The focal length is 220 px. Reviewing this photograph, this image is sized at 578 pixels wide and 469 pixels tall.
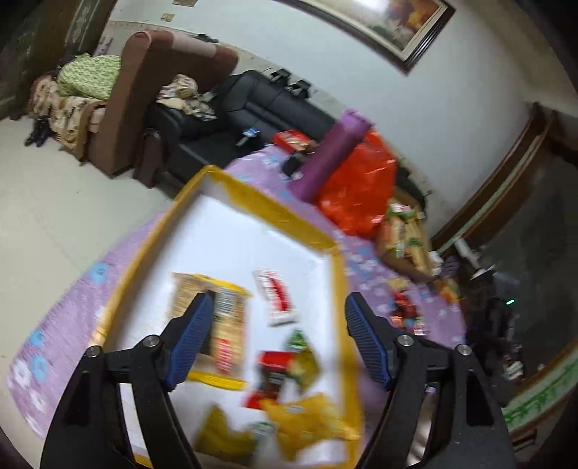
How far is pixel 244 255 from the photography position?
10.35 inches

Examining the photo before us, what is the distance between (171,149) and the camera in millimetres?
1016

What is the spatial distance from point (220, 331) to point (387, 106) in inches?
71.98

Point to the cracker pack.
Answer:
(216, 317)

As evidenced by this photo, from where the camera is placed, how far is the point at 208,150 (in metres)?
1.09

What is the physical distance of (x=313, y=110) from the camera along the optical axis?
1372mm

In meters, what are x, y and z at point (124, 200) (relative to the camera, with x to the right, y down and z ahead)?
(-0.886, -0.214, 1.056)

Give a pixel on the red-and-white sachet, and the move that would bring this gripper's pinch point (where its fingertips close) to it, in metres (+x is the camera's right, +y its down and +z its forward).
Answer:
(276,297), offset (-0.002, 0.031, 0.105)

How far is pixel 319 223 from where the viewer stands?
1.395 feet

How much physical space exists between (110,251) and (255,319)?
0.16m

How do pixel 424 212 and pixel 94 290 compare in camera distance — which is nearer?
pixel 94 290

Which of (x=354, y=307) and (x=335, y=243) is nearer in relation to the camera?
(x=354, y=307)

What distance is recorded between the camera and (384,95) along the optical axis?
1300 mm

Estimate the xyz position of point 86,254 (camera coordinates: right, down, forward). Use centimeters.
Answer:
(-90.3, 8.3, 75.9)

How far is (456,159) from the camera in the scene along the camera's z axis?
4.533ft

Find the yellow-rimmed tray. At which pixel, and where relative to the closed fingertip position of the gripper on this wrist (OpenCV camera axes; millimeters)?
(253, 200), offset (-34, -85, 169)

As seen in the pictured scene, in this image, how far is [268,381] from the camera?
6.15 inches

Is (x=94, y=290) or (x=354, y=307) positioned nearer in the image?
(x=354, y=307)

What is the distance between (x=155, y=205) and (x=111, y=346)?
124.5 cm

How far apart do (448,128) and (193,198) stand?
2.00 meters
